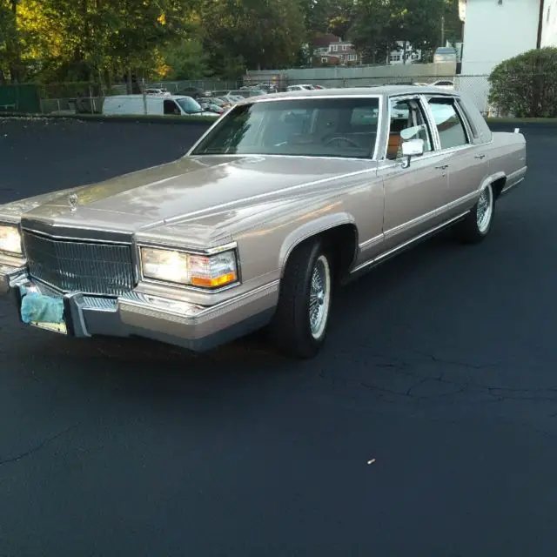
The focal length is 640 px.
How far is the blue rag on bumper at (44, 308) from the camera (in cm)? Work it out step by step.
Edges: (20, 306), (64, 306)
Physical size ≈ 24.3 cm
Apparent size = 64 − 20 = 44 px
Distance from the camera = focal length × physical size / apparent size = 640 × 24.3 / 44 = 353.5 cm
